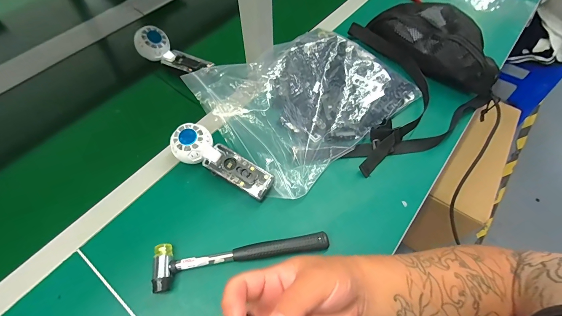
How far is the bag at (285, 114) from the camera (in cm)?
48.7
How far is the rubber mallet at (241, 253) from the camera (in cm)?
37.6
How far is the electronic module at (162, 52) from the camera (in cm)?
55.6
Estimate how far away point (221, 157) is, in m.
0.414
